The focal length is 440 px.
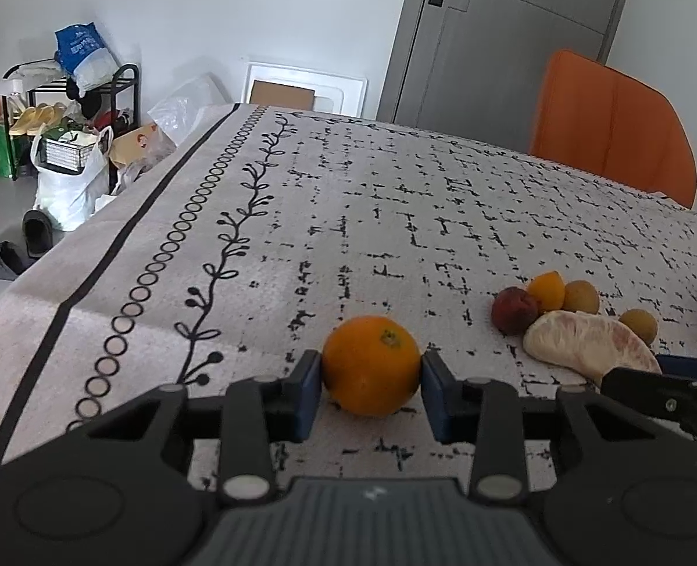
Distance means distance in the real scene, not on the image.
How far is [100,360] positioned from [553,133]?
2.345 feet

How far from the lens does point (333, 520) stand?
0.178 feet

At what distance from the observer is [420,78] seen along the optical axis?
1523 mm

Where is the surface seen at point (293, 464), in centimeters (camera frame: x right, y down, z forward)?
(-2.0, 6.4, 14.3)

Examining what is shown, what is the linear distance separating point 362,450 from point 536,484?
71 millimetres

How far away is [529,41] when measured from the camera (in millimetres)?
1405

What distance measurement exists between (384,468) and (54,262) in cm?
19.5

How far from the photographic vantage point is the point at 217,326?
0.607 feet

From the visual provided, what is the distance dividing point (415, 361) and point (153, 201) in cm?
20.3

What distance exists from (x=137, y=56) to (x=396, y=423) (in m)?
1.83

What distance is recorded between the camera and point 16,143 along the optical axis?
4.730 ft

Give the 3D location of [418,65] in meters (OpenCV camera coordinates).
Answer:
(0.262, -0.831, 1.491)

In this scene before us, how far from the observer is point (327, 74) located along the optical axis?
4.961 ft

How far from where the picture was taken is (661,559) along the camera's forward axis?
37 millimetres

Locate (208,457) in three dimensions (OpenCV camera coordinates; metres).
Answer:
(-0.049, 0.061, 0.136)

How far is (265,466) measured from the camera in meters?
0.07

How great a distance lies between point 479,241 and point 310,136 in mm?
197

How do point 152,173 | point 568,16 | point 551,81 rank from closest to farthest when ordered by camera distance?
point 152,173, point 551,81, point 568,16

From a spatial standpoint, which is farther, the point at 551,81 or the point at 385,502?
the point at 551,81

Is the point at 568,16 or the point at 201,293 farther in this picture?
the point at 568,16

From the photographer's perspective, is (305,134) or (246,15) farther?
(246,15)

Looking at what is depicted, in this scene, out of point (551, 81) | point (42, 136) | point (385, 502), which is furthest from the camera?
point (42, 136)

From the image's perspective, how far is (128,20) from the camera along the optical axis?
1.34m
